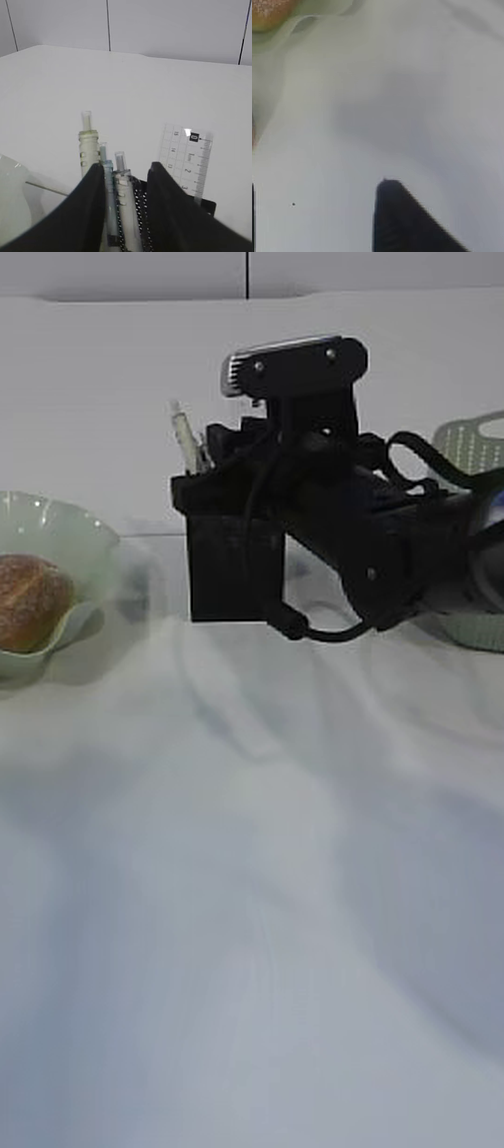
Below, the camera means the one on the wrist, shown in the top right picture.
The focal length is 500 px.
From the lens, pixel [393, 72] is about 0.409 meters away.
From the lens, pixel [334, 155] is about 0.377 meters away.
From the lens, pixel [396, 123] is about 0.393 meters away.
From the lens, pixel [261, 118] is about 0.381 meters away.
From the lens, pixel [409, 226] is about 0.098 meters away.
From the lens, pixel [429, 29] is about 0.428 meters away.
